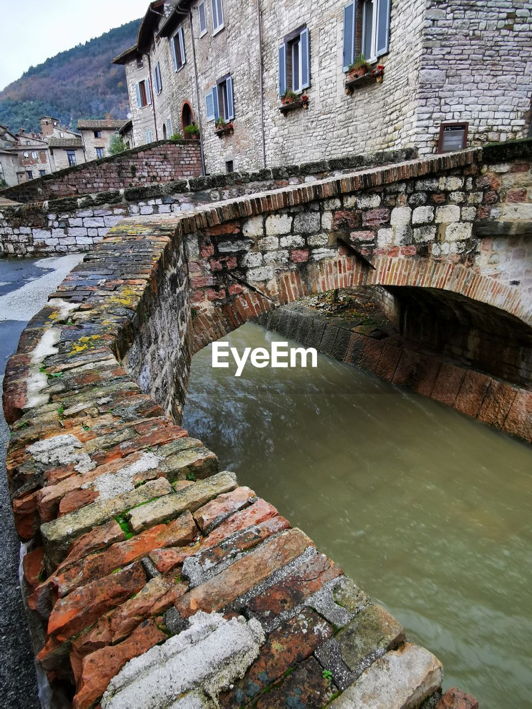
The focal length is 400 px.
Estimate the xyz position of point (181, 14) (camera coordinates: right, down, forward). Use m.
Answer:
(-3.14, -12.65, 15.04)

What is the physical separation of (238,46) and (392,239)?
1182 centimetres

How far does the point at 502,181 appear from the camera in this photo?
4176 mm

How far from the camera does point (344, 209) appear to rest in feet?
12.7

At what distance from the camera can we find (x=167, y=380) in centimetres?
308

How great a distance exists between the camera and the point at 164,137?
20.8 meters

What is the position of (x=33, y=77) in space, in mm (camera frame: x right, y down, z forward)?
(-43680, -52114, 75938)

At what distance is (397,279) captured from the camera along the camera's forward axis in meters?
4.28

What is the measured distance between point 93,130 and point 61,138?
19.5 ft

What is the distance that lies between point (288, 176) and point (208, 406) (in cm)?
389

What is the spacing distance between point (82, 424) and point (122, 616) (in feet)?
2.68

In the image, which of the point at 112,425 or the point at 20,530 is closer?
the point at 20,530

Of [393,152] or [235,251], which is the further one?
[393,152]

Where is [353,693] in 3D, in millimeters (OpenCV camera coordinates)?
(161, 628, 748)

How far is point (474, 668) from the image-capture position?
2.85m

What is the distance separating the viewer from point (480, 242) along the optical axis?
4.38 m

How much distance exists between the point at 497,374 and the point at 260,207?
4.14 meters

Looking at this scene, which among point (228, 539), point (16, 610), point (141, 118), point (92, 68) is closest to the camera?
point (228, 539)

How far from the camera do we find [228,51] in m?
12.9

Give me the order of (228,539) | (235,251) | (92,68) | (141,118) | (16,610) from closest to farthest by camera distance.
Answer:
1. (228,539)
2. (16,610)
3. (235,251)
4. (141,118)
5. (92,68)

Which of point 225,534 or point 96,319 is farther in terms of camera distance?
point 96,319

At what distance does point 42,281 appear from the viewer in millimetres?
5312

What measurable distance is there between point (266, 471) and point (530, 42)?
8246mm
